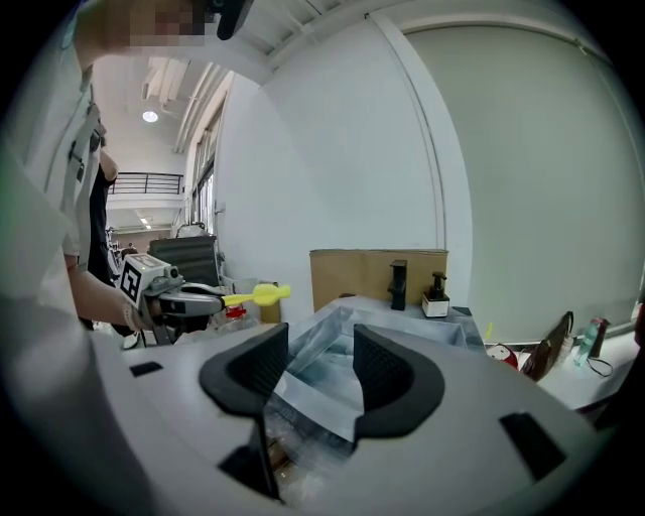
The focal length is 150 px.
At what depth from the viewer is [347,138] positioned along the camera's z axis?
64.1 centimetres

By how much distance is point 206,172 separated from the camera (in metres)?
2.844

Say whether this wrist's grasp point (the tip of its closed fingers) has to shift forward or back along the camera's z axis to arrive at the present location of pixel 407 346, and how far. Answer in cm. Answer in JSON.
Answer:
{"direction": "back", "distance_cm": 3.7}

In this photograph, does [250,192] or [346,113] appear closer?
[346,113]

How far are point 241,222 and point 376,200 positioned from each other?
1.204 meters

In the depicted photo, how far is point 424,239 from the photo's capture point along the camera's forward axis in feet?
1.678

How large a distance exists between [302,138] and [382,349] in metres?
1.051

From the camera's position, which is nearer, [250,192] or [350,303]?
[350,303]

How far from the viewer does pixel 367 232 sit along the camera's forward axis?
2.103 feet

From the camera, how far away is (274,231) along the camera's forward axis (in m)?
1.013

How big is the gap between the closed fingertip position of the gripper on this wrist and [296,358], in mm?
367

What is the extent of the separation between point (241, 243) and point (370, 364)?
4.889 ft

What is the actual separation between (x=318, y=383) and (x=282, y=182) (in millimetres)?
1032

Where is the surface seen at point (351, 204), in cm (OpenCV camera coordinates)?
(13.4, -22.2, 67.2)

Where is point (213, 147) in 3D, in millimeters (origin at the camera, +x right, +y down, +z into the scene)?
(-2515, -2426, 2650)

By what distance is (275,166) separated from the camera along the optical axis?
0.956m

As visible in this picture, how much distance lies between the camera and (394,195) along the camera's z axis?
1.834 ft

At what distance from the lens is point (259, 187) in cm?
108.8

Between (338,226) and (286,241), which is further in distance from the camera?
(286,241)

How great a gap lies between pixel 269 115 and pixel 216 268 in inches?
52.80

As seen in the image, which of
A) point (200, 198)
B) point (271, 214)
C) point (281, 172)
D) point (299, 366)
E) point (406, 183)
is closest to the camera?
point (299, 366)

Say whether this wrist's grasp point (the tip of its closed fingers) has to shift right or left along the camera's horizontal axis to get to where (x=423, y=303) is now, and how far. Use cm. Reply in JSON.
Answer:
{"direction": "right", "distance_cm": 34.8}

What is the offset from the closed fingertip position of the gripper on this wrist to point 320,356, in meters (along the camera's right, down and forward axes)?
(0.004, 0.298, 0.349)

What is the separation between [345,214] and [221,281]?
1141 mm

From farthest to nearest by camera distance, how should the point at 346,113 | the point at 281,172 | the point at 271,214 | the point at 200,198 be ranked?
the point at 200,198, the point at 271,214, the point at 281,172, the point at 346,113

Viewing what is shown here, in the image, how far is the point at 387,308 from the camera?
1.662 ft

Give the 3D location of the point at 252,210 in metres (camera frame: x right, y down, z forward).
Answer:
(-0.575, -0.351, 1.171)
